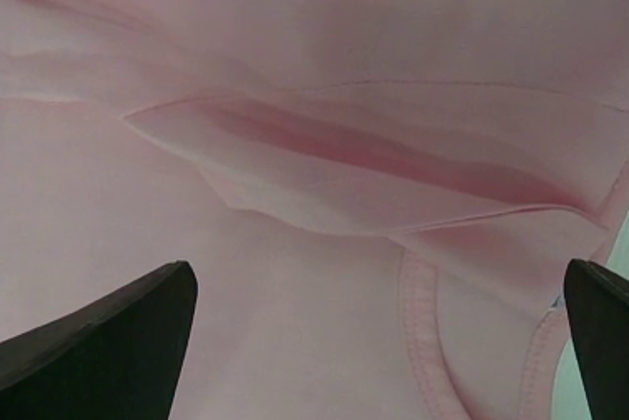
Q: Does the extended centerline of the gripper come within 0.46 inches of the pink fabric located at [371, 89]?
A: No
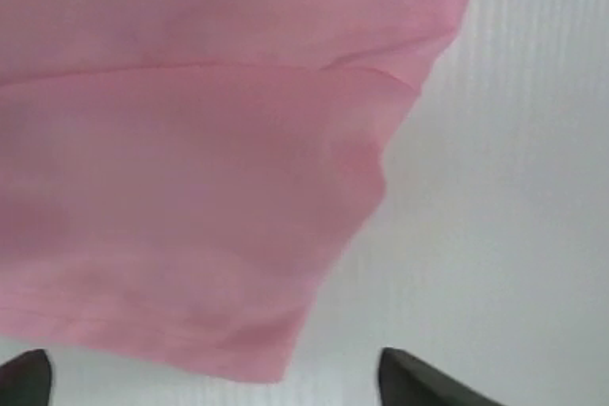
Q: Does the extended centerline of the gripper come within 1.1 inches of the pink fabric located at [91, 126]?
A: No
